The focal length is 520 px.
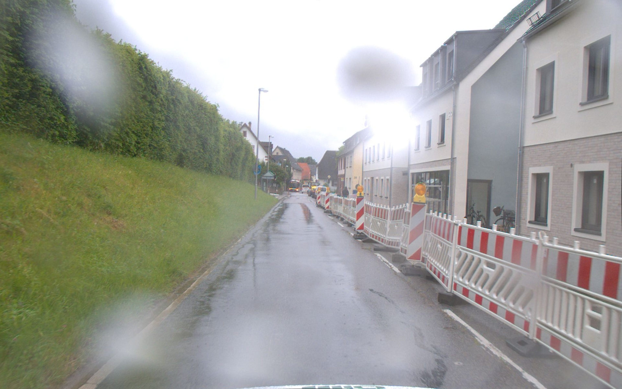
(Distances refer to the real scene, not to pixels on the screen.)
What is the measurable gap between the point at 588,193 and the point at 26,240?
1180 cm

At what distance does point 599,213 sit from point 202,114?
69.8 feet

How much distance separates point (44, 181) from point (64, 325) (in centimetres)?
381

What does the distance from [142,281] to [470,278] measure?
4.29m

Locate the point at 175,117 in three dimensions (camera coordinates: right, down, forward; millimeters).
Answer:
(-6317, -3147, 23456)

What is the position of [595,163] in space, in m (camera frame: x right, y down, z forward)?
(6.35, -0.60, 11.87)

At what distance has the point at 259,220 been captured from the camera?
2418 centimetres

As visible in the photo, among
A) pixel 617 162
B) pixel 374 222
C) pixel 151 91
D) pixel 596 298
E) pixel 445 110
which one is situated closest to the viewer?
pixel 596 298

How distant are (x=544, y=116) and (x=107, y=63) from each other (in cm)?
1253

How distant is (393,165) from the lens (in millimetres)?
37128

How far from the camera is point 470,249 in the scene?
6941 millimetres

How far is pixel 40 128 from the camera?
40.6 ft

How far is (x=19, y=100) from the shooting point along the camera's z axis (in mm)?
11522

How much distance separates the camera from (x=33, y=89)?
1185 cm

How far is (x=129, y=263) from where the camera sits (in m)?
7.58

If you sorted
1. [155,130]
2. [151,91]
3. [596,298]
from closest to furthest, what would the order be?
[596,298] < [151,91] < [155,130]

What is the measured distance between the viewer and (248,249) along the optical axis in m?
13.1

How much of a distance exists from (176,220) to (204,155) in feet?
63.2

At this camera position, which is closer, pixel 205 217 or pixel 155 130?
pixel 205 217

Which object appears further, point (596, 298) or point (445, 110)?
point (445, 110)

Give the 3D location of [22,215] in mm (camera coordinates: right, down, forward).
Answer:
(-3646, 285, 6496)

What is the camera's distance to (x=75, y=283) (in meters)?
5.73

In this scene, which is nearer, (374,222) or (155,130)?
(374,222)
